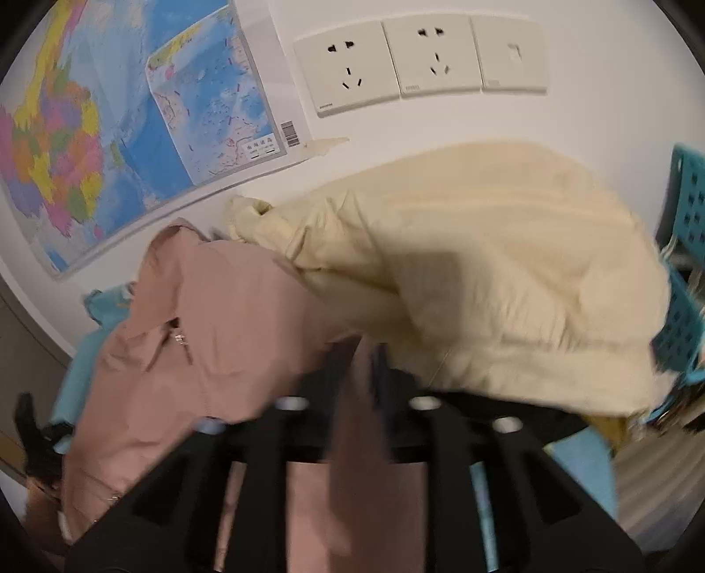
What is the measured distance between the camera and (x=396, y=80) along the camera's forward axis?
0.686ft

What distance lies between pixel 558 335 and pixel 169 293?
0.34 m

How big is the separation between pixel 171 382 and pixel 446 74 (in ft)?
1.39

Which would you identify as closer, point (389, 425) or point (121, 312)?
point (389, 425)

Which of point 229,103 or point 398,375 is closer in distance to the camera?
point 398,375

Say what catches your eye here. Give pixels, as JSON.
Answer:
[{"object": "map", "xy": [110, 132]}, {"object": "pale yellow garment", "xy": [485, 287]}, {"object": "teal perforated basket", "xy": [688, 273]}]

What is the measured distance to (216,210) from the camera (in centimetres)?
31.7

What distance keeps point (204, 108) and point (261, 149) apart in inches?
3.50

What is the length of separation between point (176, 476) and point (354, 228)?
151mm

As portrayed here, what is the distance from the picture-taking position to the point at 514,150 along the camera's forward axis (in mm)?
212

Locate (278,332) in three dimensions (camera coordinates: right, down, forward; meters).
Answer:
(-0.043, 0.027, 0.153)

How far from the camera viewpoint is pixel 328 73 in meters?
0.21

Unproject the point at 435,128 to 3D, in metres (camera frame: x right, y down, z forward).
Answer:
(0.085, -0.161, 0.238)

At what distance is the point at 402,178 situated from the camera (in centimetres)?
23.8

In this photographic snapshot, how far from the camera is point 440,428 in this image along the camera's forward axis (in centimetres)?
6.5

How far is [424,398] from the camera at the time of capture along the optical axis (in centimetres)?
8.0

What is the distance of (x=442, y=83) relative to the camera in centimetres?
20.5

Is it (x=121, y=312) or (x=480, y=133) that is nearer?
(x=480, y=133)
